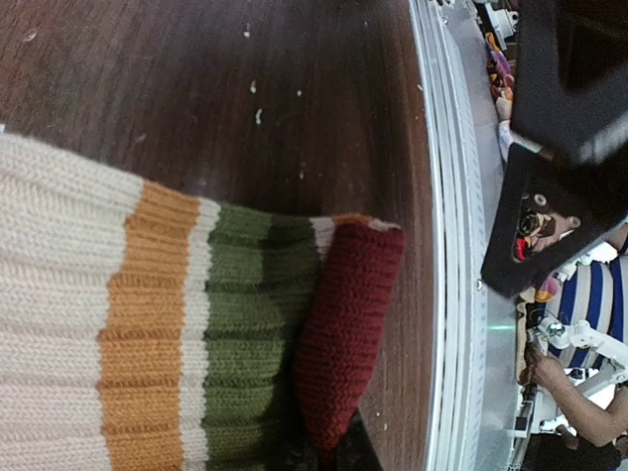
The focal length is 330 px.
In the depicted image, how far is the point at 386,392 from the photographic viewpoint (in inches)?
5.27

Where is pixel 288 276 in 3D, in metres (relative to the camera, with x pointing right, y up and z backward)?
(-0.007, -0.010, -0.084)

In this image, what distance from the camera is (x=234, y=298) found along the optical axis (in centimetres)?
7.5

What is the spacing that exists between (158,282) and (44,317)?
0.024m

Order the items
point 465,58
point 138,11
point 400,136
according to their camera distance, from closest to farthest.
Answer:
point 138,11, point 400,136, point 465,58

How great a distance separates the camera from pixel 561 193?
0.121m

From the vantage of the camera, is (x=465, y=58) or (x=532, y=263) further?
(x=465, y=58)

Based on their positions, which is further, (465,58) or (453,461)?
(465,58)

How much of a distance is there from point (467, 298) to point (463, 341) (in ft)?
0.106

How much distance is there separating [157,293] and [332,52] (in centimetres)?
11.8

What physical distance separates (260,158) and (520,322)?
0.536 meters

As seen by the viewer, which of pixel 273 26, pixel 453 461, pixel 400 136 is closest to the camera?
pixel 273 26

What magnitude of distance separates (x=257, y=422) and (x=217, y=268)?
40 millimetres

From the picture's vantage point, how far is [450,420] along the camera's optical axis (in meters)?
0.199

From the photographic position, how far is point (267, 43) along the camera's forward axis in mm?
98

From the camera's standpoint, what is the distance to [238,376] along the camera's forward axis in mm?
72

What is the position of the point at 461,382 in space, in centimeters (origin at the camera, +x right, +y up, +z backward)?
(11.1, -11.0, -21.8)

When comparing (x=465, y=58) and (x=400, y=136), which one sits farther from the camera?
(x=465, y=58)

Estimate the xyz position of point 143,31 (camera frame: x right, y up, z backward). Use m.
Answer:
(-0.042, 0.051, -0.065)

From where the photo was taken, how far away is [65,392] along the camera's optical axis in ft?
0.144

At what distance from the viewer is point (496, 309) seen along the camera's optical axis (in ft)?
1.040

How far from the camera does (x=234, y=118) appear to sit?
3.41 inches

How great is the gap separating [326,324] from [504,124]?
526mm
